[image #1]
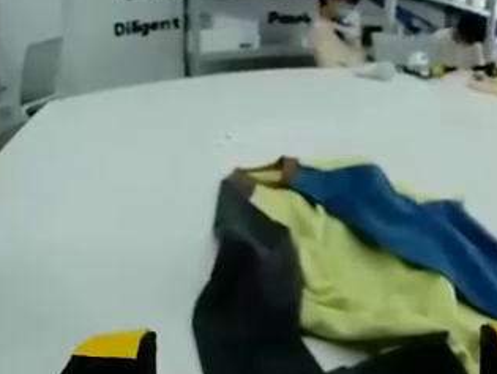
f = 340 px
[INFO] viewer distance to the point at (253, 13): 2508 mm.
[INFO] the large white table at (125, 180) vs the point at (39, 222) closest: The point at (39, 222).
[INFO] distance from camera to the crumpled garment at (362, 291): 236 mm.
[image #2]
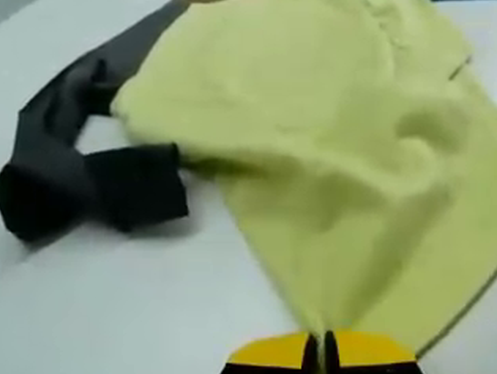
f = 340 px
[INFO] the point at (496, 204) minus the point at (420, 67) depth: -72 mm.
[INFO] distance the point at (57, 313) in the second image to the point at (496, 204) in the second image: 232 mm.
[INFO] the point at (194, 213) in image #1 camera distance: 353 mm.
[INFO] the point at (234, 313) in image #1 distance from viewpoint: 224 mm.
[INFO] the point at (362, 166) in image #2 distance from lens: 153 mm.
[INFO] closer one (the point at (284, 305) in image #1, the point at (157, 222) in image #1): The point at (284, 305) in image #1.
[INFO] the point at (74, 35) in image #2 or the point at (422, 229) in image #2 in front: The point at (422, 229) in image #2.
